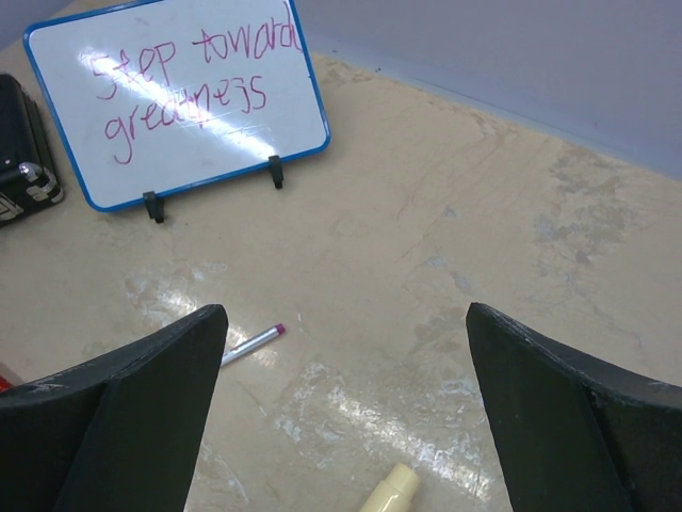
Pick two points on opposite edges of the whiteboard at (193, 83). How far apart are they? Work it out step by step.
Physical size ≈ 29.6 cm
Edge pixels: (56, 122), (306, 51)
Size in the image = √((306 - 56)² + (122 - 51)²) = 260 px
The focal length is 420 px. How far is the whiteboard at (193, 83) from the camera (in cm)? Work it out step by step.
Depth = focal length × physical size / size in the image = 420 × 29.6 / 260 = 47.8 cm
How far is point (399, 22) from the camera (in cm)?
57.0
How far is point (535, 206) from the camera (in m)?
0.500
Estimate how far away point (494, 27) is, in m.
0.508
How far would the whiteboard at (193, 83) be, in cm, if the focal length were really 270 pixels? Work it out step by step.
Depth = focal length × physical size / size in the image = 270 × 29.6 / 260 = 30.7 cm
